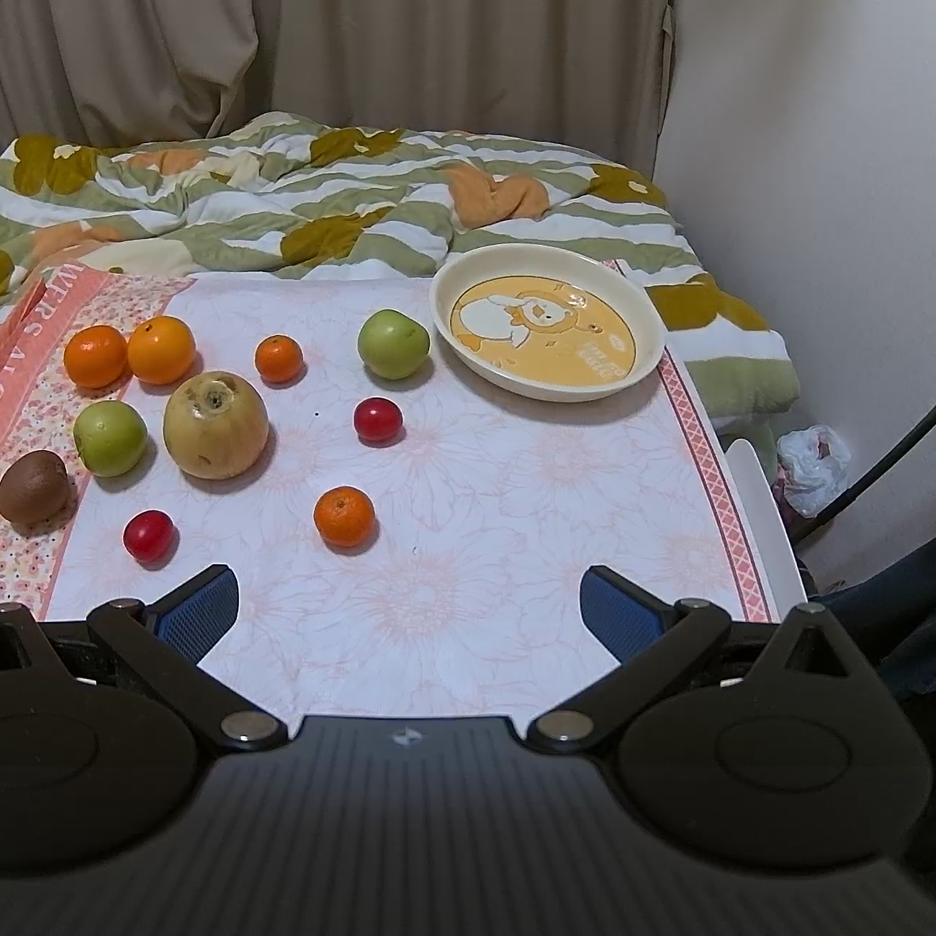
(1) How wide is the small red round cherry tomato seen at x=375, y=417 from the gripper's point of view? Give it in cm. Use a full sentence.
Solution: The real-world width of the small red round cherry tomato seen at x=375, y=417 is close to 3.3 centimeters.
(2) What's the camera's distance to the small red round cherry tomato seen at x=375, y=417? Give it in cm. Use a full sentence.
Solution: The small red round cherry tomato seen at x=375, y=417 has a depth from the camera of 36.3 centimeters.
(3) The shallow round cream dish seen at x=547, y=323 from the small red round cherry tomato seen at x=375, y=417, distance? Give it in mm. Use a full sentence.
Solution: The 3D distance between the shallow round cream dish seen at x=547, y=323 and the small red round cherry tomato seen at x=375, y=417 comes to 193 millimeters.
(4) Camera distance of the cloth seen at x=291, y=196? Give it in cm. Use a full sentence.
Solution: The cloth seen at x=291, y=196 is at a depth of 99.8 centimeters.
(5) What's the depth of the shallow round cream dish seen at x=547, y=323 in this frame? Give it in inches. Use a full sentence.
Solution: From where the picture was taken, the shallow round cream dish seen at x=547, y=323 is about 17.9 inches away.
